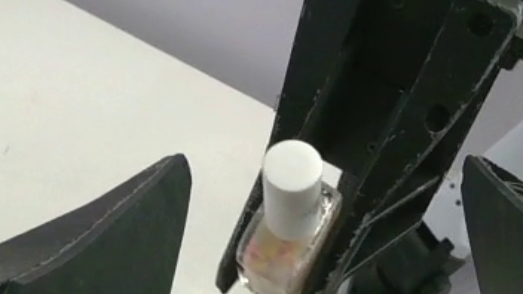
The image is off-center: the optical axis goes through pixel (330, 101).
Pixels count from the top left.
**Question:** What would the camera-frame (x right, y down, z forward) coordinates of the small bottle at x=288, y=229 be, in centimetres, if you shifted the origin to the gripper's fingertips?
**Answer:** [-1.0, 1.9, 1.3]

